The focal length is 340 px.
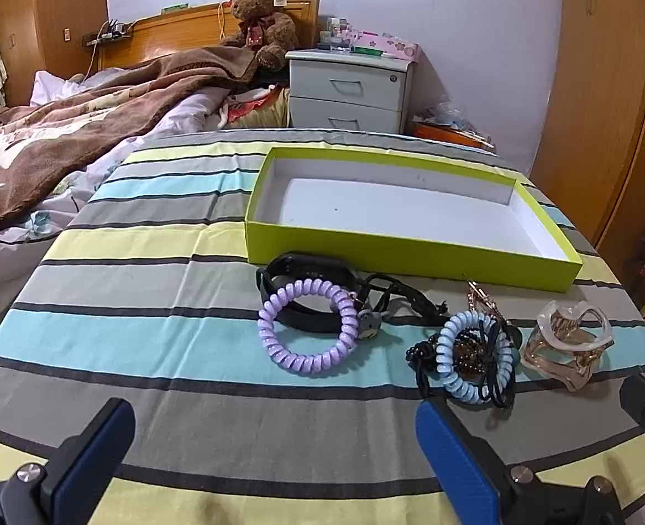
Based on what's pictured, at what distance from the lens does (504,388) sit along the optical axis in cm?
16.9

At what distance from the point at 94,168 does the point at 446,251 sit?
60.2 centimetres

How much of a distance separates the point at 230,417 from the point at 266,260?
0.117m

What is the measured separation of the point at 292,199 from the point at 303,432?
212mm

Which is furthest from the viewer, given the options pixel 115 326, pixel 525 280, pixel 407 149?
pixel 407 149

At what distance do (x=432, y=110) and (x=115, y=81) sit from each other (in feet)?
4.383

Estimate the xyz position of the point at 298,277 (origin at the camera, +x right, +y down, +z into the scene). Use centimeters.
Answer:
(-1.6, 1.0, 22.3)

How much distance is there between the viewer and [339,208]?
0.986 ft

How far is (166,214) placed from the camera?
28.2cm

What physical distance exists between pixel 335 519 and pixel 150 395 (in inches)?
4.32

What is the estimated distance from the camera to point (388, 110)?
1.030 metres

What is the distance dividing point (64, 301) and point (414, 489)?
0.250m

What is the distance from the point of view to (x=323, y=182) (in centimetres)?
34.2

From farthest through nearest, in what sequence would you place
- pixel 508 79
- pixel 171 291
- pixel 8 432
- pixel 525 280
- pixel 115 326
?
pixel 508 79 → pixel 525 280 → pixel 171 291 → pixel 115 326 → pixel 8 432

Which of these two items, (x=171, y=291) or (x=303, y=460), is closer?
(x=303, y=460)

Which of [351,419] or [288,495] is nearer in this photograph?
[288,495]

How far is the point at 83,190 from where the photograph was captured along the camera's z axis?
469mm

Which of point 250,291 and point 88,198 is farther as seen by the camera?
point 88,198

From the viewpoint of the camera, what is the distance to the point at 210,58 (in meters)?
1.028

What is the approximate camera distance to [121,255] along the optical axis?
235 mm

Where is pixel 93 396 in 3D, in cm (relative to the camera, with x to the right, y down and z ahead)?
(-12.1, 7.0, 14.0)

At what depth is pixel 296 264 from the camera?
0.223m

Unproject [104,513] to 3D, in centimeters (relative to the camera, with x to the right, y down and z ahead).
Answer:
(-9.2, 10.8, 9.4)
